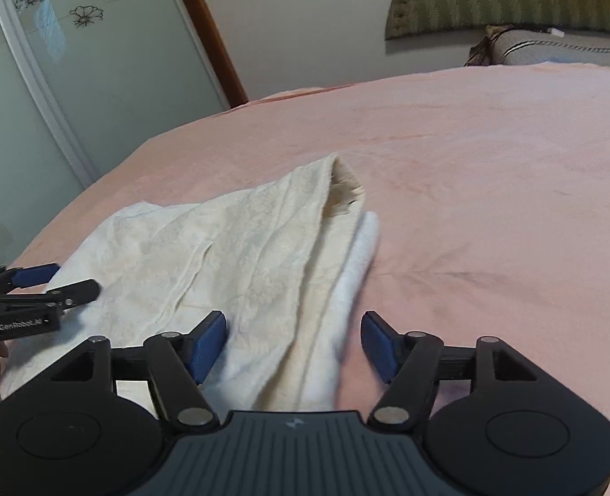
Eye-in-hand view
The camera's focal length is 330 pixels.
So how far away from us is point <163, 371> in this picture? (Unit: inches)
About 2.9 inches
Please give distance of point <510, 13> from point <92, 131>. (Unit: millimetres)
About 1473 millimetres
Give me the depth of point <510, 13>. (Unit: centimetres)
About 76.7 centimetres
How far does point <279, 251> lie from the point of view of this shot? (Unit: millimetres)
About 171 millimetres
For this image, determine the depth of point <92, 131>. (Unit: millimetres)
About 904 millimetres
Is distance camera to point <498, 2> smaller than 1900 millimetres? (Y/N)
Y
